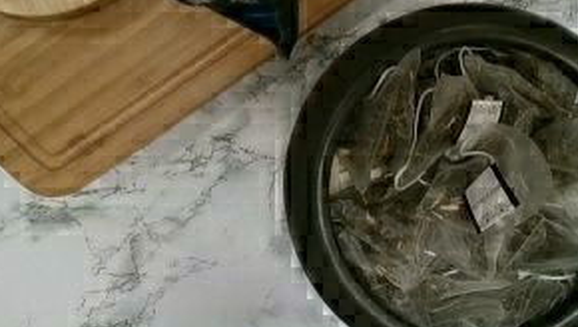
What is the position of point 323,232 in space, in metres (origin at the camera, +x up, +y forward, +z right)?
(-0.028, 0.254, 0.014)

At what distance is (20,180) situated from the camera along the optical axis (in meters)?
0.377

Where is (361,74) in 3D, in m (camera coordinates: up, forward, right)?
(0.036, 0.249, 0.030)

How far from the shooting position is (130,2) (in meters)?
0.370

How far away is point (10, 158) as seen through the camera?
0.377 metres

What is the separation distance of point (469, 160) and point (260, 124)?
186 mm

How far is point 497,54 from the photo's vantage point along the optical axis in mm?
252

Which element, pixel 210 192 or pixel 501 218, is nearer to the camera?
pixel 501 218

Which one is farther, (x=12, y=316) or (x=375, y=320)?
(x=12, y=316)

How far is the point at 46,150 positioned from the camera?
376 millimetres

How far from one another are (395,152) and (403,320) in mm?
71

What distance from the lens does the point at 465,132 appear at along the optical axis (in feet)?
0.766

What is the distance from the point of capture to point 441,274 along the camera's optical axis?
25.4 centimetres

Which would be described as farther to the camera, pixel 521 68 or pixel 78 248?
pixel 78 248

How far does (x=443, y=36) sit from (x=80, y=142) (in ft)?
0.753

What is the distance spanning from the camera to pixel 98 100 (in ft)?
1.226

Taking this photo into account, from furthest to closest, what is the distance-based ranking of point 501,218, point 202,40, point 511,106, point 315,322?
point 315,322 > point 202,40 > point 511,106 > point 501,218

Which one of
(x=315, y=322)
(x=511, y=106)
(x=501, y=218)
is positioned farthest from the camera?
(x=315, y=322)

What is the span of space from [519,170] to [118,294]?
0.914 ft

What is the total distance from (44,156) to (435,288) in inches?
9.69

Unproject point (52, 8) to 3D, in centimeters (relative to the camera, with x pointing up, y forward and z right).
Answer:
(8.5, 34.7, -12.9)

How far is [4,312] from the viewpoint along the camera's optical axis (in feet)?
1.316

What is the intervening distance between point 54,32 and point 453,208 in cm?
26.2
